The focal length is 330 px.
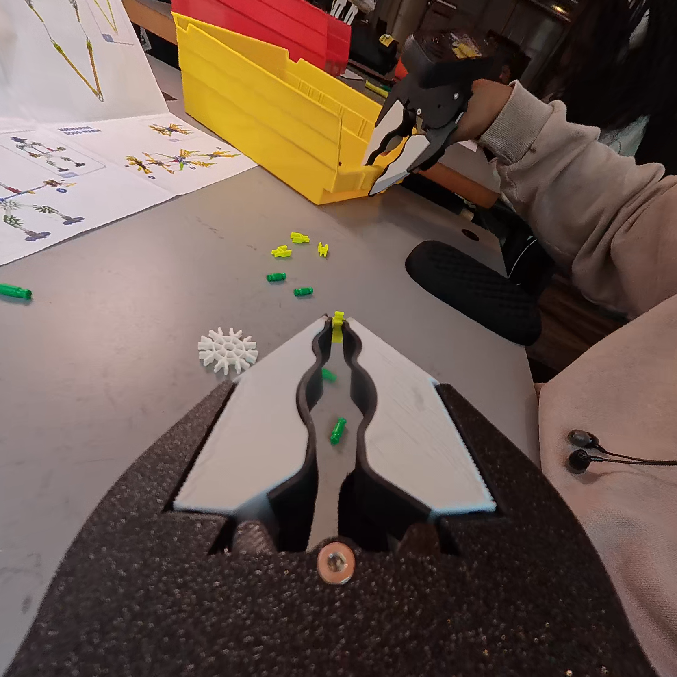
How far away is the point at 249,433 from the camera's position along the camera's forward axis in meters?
0.079

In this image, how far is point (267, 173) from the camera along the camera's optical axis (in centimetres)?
46.1

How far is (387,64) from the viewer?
1411mm

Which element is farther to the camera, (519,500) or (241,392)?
(241,392)

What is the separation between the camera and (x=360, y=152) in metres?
0.561

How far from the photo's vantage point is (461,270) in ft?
1.374

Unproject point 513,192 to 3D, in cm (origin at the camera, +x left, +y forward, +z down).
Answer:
(-24.1, 45.7, -19.9)

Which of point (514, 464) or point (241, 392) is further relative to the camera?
point (241, 392)

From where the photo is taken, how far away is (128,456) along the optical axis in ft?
0.520

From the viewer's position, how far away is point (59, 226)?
25.2 cm

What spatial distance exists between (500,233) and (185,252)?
34.77 inches

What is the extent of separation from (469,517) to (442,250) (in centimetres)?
42.7

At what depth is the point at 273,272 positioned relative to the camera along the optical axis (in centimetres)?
30.7

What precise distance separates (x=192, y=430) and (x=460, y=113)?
18.25 inches

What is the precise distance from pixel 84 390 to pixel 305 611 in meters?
0.183

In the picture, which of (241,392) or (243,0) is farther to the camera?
(243,0)

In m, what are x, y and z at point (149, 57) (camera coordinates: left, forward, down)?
(0.341, 0.627, -0.507)
